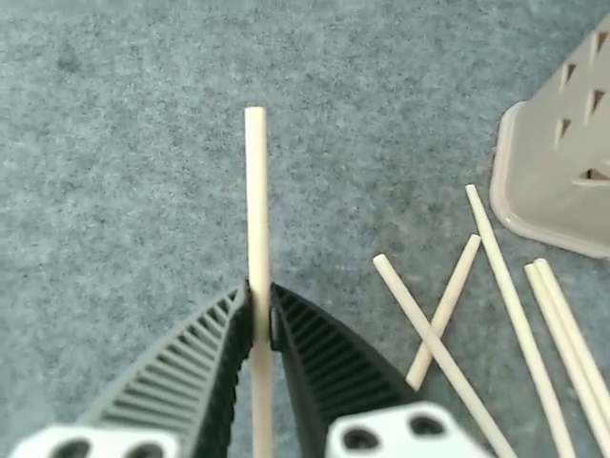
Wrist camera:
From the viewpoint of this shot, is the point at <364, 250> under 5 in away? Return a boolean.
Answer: false
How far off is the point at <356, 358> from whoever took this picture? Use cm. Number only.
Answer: 9.6
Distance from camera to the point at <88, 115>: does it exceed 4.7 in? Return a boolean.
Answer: true
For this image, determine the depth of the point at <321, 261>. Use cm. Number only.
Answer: 18.4
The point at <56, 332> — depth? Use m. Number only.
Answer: 0.166
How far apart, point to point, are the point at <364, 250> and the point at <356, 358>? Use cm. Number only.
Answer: 9.5
